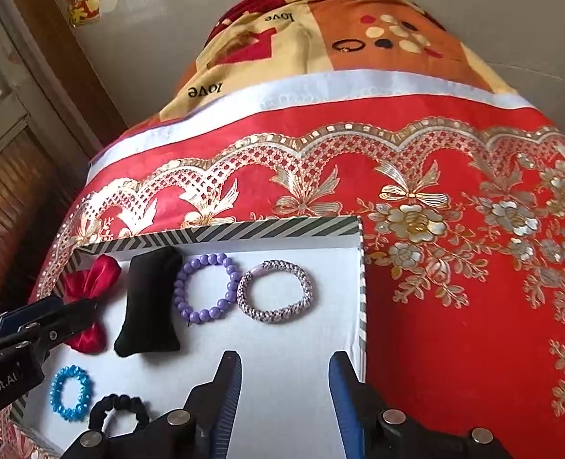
extra depth of the surface at (x=302, y=309) over the surface at (x=389, y=353):
3 centimetres.
excess range of the surface at (x=217, y=92) relative to the surface at (x=423, y=353):
23 centimetres.
straight-line distance the surface at (x=261, y=370) to the surface at (x=291, y=370):
2 centimetres.
sensor-to-surface at (x=280, y=446) distance:
15 centimetres.
the surface at (x=261, y=370) camera range:
19 centimetres.
